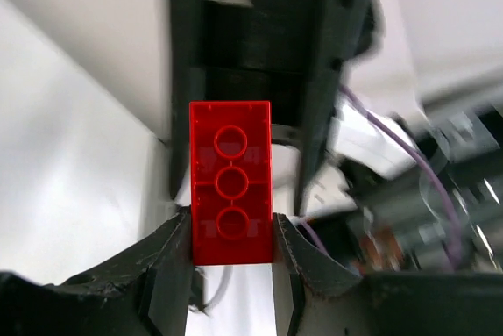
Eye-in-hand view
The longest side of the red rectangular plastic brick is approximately 0.062 meters.
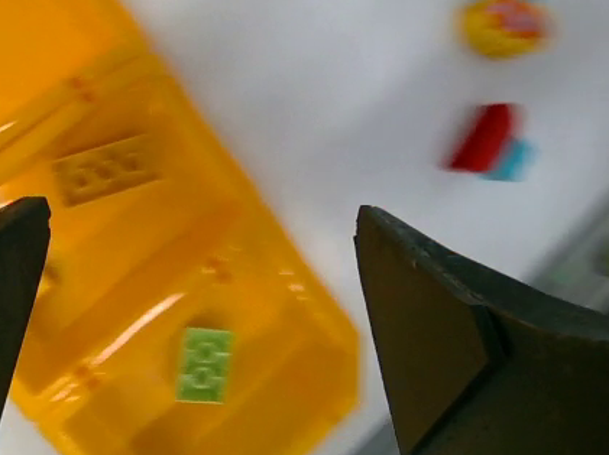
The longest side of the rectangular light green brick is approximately 0.045 meters.
